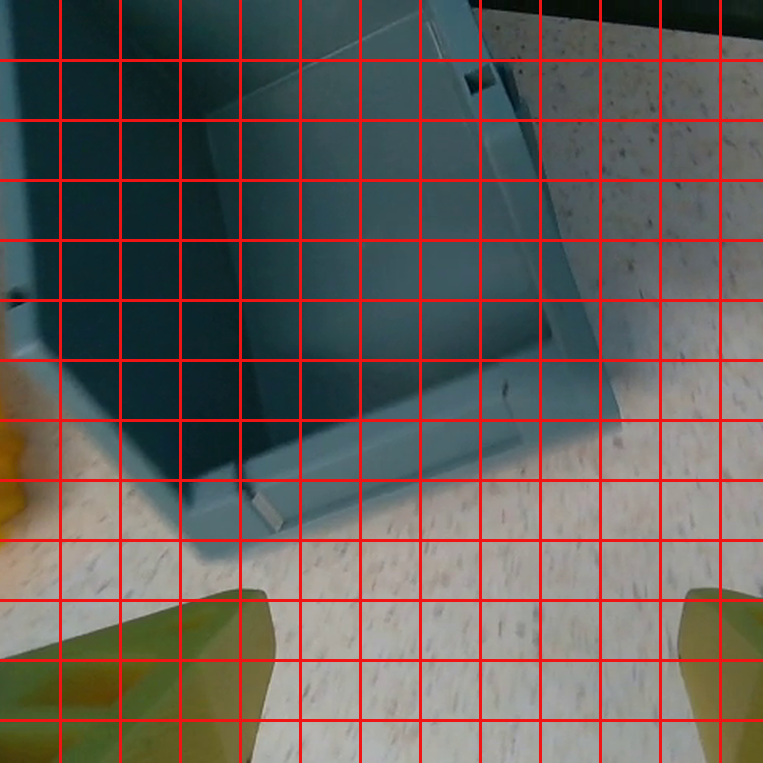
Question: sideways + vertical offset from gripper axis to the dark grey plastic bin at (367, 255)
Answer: To center the dark grey plastic bin at (367, 255) on the tool axis, the gripper moves 4.6 cm to the left and 0.2 cm up.

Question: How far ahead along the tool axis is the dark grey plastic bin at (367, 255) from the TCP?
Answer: Ignoring sideways offset, the dark grey plastic bin at (367, 255) is ahead of the fingertips along the approach axis by 20.8 cm.

